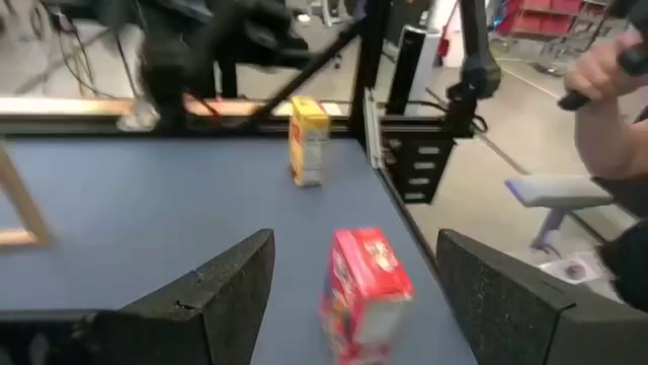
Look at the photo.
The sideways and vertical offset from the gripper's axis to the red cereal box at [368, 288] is 20 millimeters to the right and 97 millimeters down.
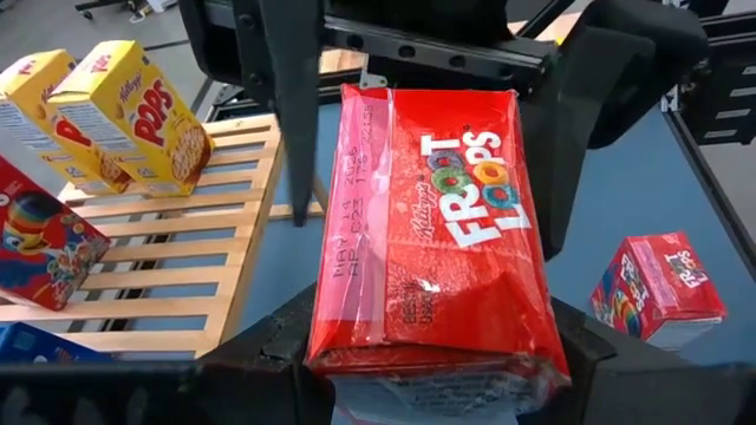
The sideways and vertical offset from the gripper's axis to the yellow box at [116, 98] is 217 millimeters to the left and 41 millimeters up.
